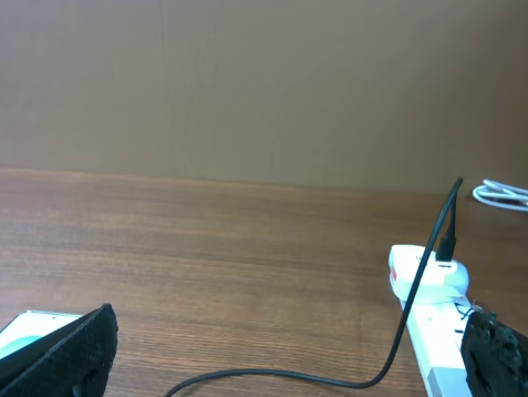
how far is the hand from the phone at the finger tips 12.8 inches
